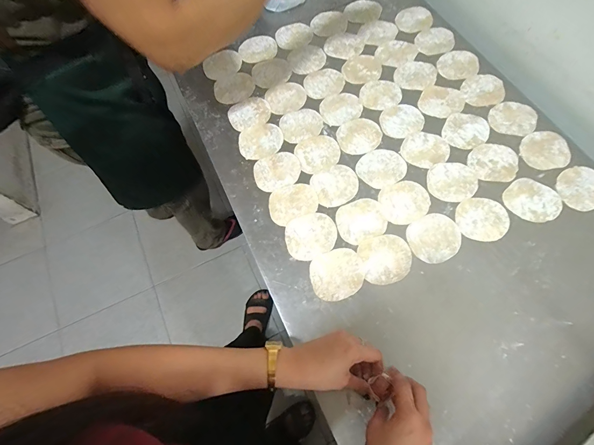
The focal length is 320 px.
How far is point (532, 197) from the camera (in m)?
0.54
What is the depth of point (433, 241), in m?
0.52
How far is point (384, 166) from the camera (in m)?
0.58
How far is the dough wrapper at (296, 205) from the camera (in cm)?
56.1
